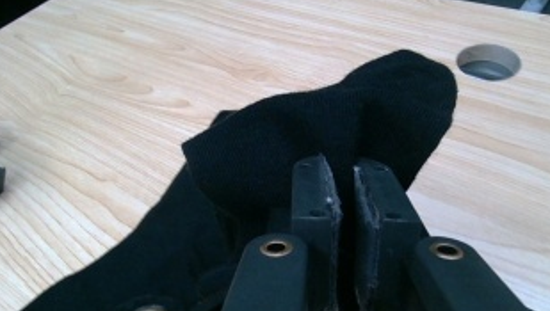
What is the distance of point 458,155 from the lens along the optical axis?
0.839ft

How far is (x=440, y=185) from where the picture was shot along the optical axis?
243 millimetres

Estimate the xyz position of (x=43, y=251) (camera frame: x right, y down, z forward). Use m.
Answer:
(-0.158, 0.067, 0.275)

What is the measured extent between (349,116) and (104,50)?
1.330 feet

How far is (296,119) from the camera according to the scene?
109mm

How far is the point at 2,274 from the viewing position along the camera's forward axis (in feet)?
0.89

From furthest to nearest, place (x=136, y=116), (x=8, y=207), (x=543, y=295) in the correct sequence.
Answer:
1. (x=136, y=116)
2. (x=8, y=207)
3. (x=543, y=295)

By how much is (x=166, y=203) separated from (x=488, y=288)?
246mm

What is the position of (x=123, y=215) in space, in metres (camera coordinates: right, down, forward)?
(-0.107, 0.043, 0.282)

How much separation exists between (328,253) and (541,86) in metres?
0.29

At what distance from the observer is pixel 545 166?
23.6 centimetres

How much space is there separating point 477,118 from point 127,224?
262mm

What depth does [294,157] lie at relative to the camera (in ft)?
0.35

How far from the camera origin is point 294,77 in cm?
34.7

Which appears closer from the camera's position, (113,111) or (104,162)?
(104,162)

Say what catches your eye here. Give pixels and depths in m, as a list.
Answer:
- black sock (323, 132): 0.107 m

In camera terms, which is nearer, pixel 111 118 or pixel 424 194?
pixel 424 194

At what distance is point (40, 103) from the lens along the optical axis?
0.40 m
